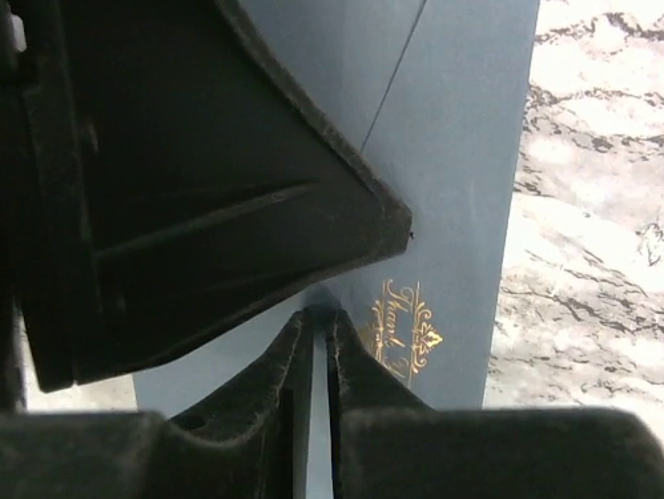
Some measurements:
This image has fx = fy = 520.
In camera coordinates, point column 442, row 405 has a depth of 15.9cm.
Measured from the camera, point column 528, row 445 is 3.2cm away.
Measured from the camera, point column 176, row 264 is 9.5cm away.
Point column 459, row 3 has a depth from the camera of 11.9cm.
